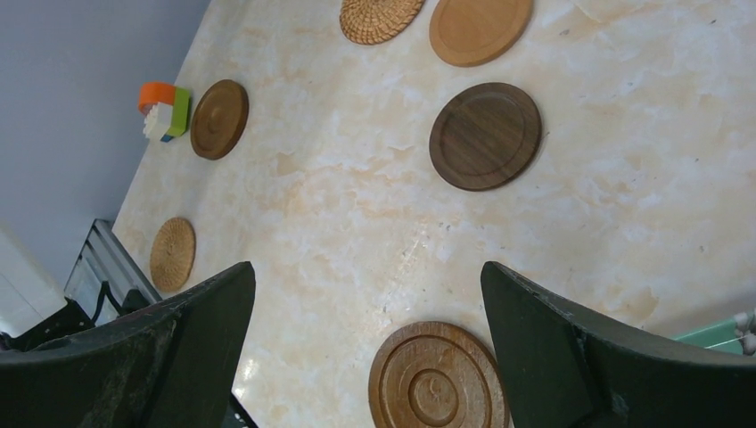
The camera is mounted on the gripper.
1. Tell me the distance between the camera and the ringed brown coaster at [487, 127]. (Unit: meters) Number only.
0.305
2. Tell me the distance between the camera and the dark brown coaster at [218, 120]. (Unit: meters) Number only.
0.509
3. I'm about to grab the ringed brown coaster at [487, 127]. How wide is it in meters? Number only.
0.088
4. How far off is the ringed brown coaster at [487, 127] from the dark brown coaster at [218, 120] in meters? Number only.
0.365
